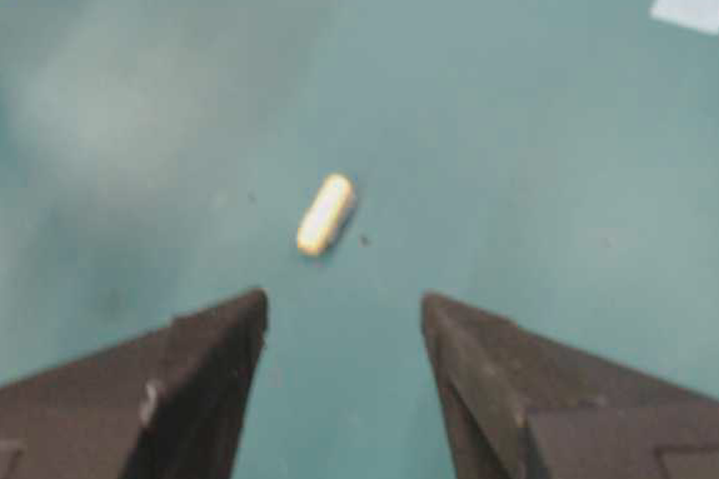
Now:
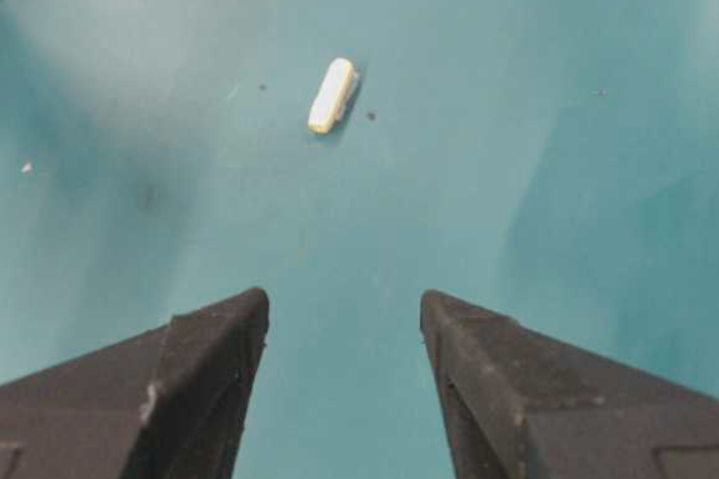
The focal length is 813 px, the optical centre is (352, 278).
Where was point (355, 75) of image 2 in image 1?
[352, 197]
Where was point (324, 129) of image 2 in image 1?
[314, 251]
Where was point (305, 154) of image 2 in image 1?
[290, 274]
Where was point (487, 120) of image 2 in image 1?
[488, 257]
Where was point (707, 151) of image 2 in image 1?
out of view
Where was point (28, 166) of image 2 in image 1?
out of view
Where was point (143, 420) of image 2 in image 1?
on the gripper
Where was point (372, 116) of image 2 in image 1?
[365, 241]
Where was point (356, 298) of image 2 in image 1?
[333, 441]
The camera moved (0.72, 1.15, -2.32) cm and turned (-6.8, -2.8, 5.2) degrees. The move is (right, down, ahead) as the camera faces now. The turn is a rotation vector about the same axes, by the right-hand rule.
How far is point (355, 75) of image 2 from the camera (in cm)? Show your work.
Same point in image 1: (352, 197)
Lens distortion: small
With the camera's turn undone = (352, 197) rotated by (6.8, 2.8, -5.2) degrees = (380, 96)
Disparity in x = 380 - 355 = 25 px
Pixels from centre = 380 - 352 = 28 px
Depth = (focal length · move right - pixels from centre · move ahead) / disparity = (813 · 0.72 - 28 · (-2.32)) / 25 = (585.36 - (-64.96)) / 25 = 650.32 / 25 = 26.0 cm
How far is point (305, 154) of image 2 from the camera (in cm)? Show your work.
Same point in image 1: (290, 274)
Lens distortion: small
With the camera's turn undone = (290, 274) rotated by (6.8, 2.8, -5.2) degrees = (325, 181)
Disparity in y = 181 - 154 = 27 px
Pixels from centre = 181 - 278 = -97 px
Depth = (focal length · move down - pixels from centre · move ahead) / disparity = (813 · 1.15 - (-97) · (-2.32)) / 27 = (934.95 - 225.04) / 27 = 709.91 / 27 = 26.3 cm
